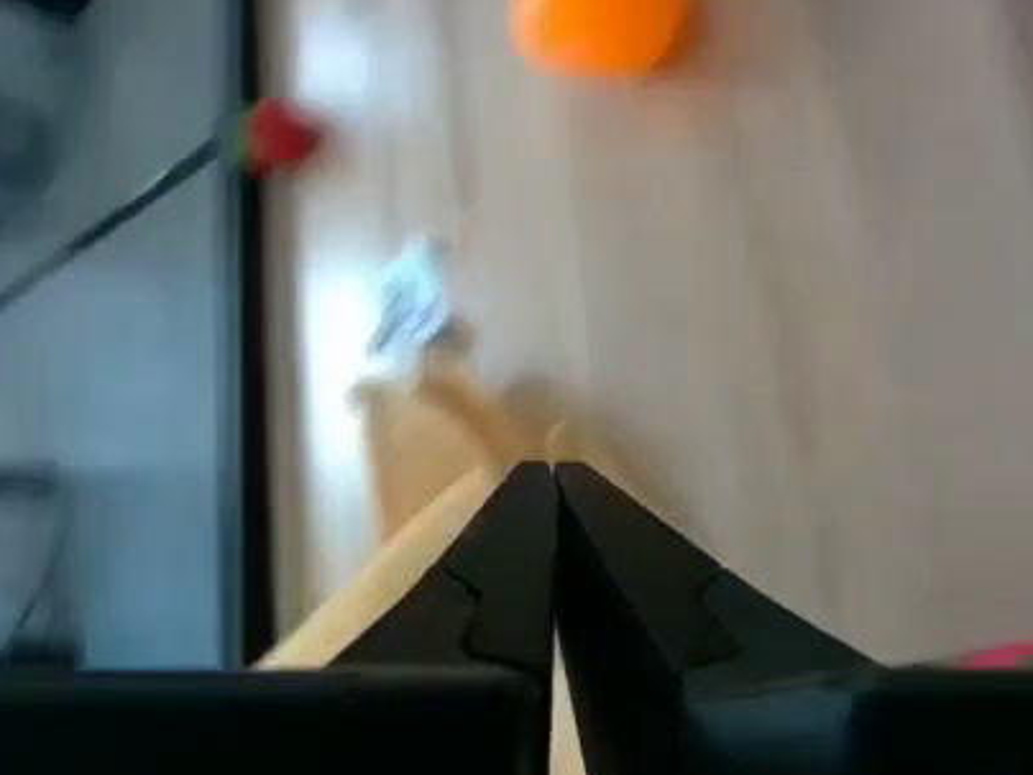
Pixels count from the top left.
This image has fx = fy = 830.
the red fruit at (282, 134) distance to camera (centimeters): 39.3
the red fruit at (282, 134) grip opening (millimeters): 36
